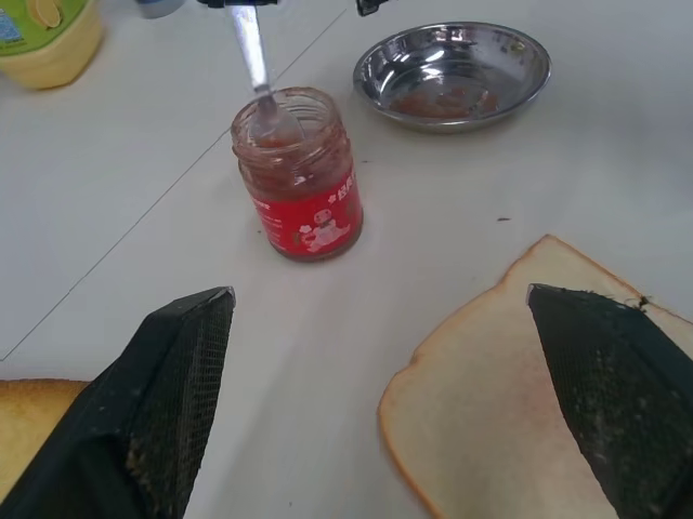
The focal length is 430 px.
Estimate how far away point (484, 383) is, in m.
0.177
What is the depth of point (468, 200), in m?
0.258
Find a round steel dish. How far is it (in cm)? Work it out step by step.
Position in the image: (536, 80)
Opposite edges: (353, 77), (548, 77)
Apparent size = 548 − 353 = 195 px
Physical size ≈ 13.8 cm
Distance = focal length × physical size / apparent size = 430 × 13.8 / 195 = 30.4 cm
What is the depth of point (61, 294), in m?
0.262
